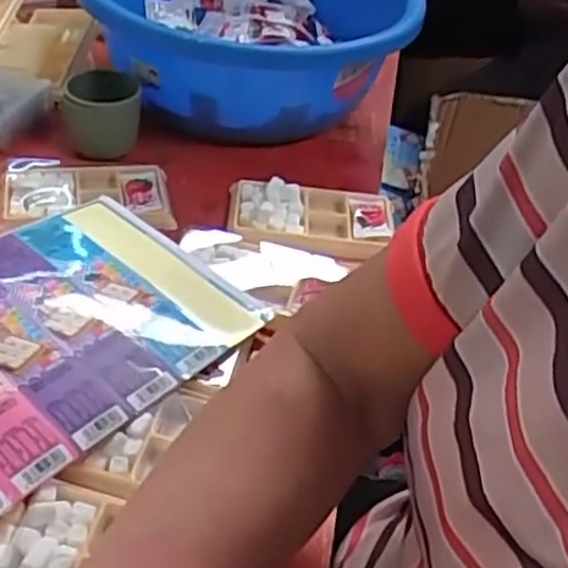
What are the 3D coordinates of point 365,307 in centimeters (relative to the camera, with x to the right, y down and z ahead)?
(3.5, 1.0, 34.1)

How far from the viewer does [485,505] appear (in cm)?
27.1

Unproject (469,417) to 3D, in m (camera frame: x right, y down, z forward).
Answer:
(0.066, 0.048, 0.286)

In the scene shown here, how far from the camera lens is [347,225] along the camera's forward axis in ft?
2.064

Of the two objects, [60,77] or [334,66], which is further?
[60,77]

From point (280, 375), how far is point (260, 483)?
0.049m

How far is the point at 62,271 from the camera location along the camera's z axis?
0.503 meters

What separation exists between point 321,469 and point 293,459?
2.0 centimetres

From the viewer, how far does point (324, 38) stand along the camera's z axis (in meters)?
0.839

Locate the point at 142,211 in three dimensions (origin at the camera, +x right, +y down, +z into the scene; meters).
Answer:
(-0.112, -0.057, 0.600)

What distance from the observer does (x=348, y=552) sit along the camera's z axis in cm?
43.9

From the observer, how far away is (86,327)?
0.473m

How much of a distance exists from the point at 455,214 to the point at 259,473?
0.130 metres

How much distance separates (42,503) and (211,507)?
0.129 metres

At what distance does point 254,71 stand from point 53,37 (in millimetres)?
253

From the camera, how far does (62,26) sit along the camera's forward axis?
76.3 centimetres

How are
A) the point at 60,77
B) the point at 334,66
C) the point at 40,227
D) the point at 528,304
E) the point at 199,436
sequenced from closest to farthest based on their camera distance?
the point at 528,304 → the point at 199,436 → the point at 40,227 → the point at 334,66 → the point at 60,77

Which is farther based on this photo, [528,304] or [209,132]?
[209,132]

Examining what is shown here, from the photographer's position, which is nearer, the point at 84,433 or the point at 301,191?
the point at 84,433

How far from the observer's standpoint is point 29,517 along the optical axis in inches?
15.32

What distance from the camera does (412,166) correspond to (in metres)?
1.050

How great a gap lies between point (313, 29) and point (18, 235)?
0.450 meters

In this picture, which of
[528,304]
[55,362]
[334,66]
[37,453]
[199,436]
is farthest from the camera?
[334,66]
